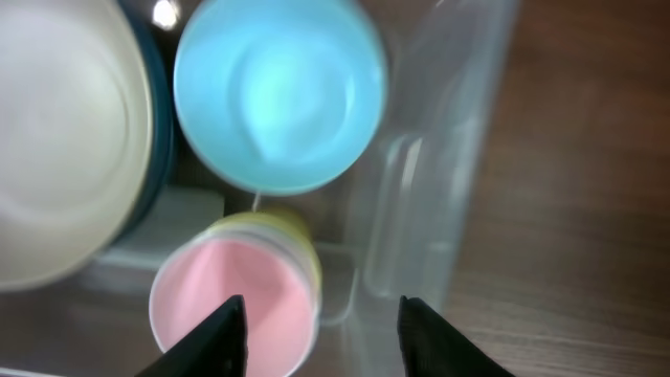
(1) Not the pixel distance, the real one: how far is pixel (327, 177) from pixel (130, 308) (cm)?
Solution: Around 21.7 centimetres, point to point.
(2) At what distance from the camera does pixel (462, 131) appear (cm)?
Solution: About 26.9 centimetres.
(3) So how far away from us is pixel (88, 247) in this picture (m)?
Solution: Pixel (88, 247) sits about 0.198 metres away.
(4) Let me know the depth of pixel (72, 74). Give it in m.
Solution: Close to 0.225 metres.
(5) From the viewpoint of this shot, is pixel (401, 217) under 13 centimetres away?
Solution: No.
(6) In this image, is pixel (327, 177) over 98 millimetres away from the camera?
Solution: Yes.
